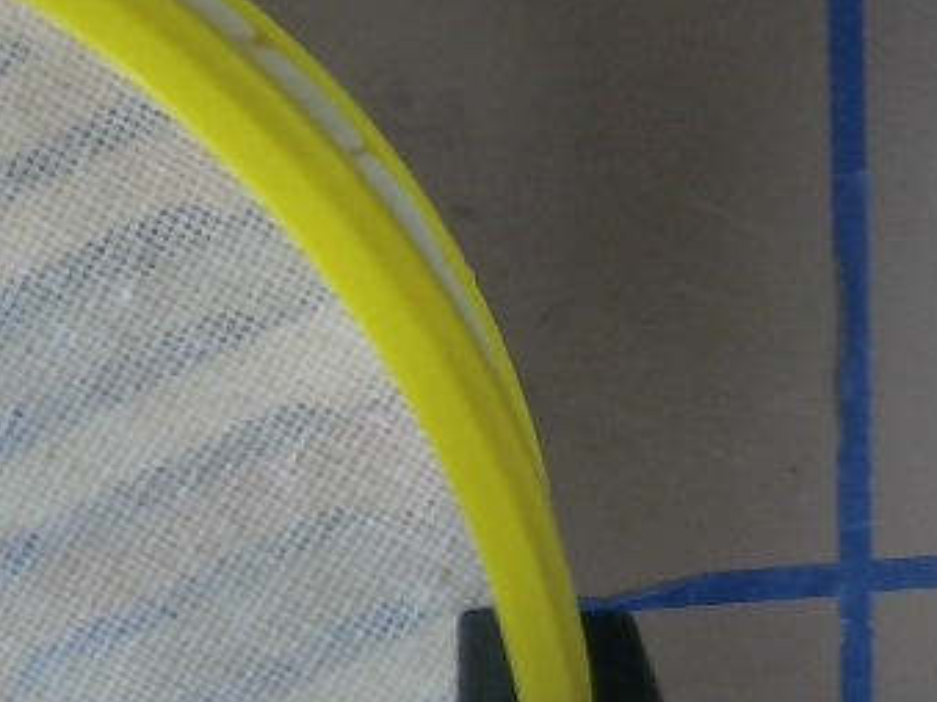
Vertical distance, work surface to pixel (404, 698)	20.2 cm
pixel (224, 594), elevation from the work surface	19.8 cm
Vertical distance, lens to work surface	35.1 cm
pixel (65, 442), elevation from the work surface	19.7 cm
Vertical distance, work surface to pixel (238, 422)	19.9 cm
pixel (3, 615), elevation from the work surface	19.7 cm
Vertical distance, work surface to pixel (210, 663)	19.8 cm
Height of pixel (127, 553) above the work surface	19.7 cm
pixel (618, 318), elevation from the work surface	0.0 cm
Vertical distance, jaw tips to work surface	20.0 cm
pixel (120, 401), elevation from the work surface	19.7 cm
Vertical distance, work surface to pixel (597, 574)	0.0 cm
